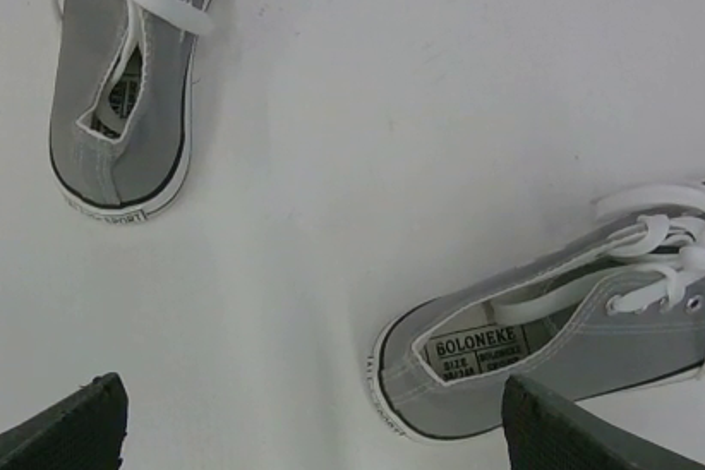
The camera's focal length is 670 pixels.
Prompt: Left or right: where is the grey sneaker @ (693,270) relative to the jaws? Reply in plain English.
Response: Should be right.

